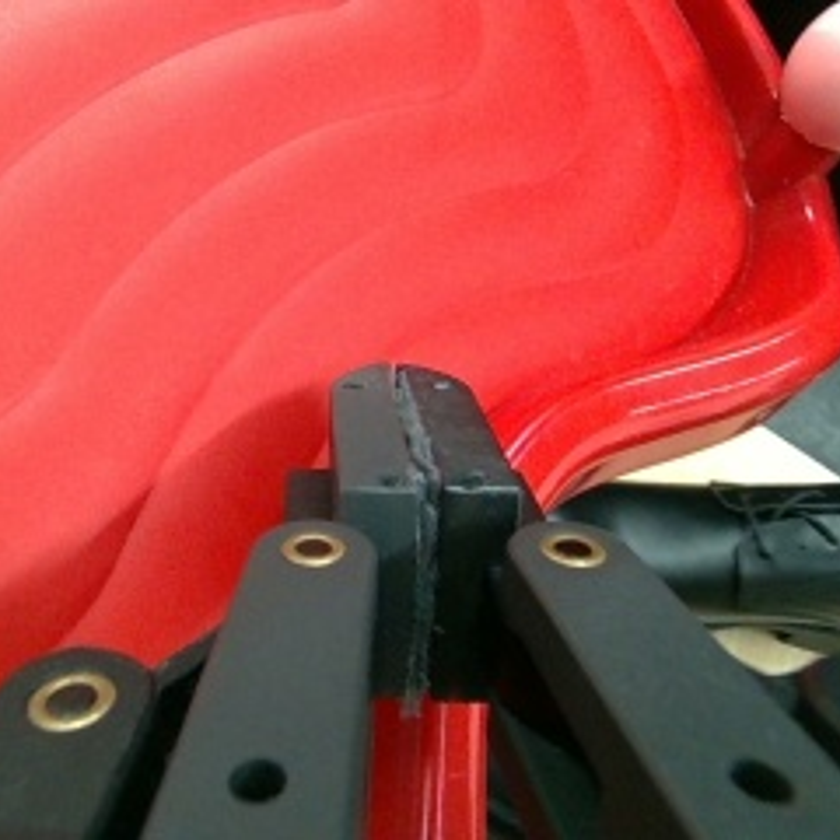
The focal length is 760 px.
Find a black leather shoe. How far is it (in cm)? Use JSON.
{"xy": [768, 551], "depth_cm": 40.4}
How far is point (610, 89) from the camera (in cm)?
16.2
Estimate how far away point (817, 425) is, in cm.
149.1
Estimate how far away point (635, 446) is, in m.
0.126
